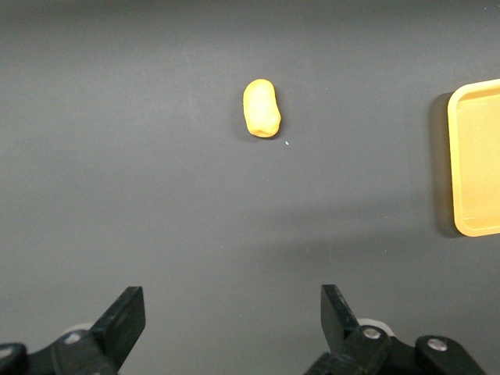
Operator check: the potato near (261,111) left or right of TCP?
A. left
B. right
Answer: B
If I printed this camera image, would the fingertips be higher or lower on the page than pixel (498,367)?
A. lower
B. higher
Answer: B
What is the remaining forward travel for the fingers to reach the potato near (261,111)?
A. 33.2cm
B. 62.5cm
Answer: A
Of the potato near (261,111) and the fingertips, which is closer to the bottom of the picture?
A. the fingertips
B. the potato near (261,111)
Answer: A
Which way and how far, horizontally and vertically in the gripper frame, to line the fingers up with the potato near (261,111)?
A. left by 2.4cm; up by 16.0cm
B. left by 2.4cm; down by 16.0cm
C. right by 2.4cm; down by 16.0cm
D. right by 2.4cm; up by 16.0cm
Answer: D
